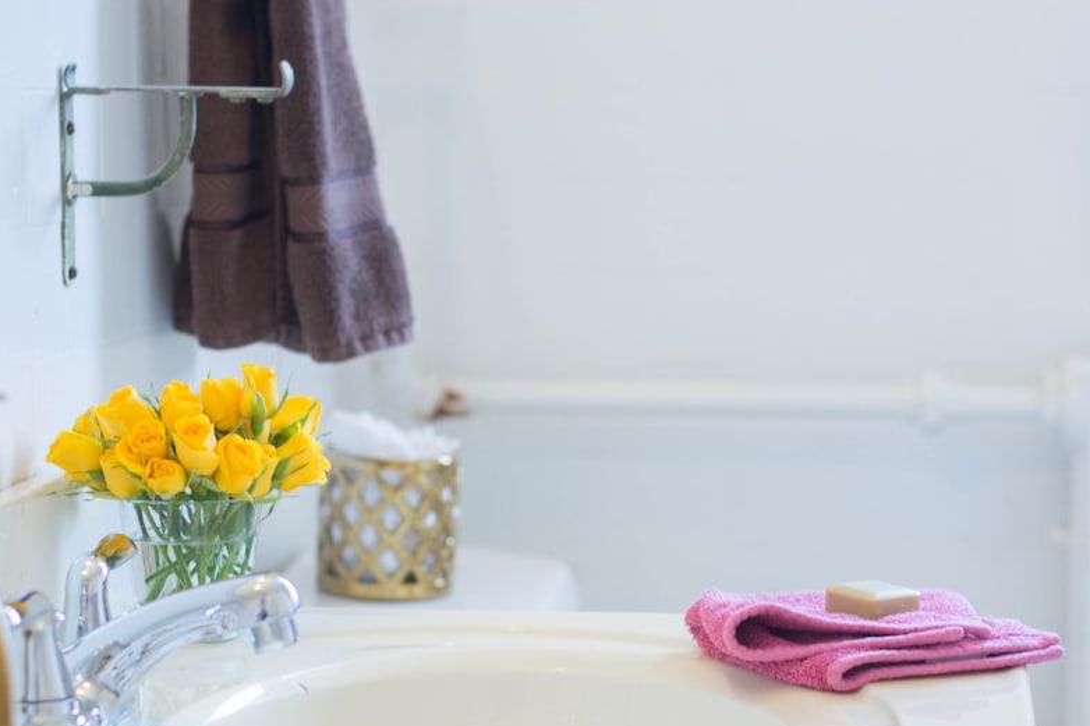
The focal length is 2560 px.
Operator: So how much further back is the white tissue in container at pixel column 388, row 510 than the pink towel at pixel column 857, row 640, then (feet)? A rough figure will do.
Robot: 2
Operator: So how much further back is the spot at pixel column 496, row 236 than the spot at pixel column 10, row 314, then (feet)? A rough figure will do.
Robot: 3
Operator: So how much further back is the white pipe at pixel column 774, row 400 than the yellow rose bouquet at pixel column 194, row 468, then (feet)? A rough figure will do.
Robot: 3
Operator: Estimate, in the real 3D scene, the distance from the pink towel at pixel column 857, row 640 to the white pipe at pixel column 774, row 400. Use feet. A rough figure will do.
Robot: 3
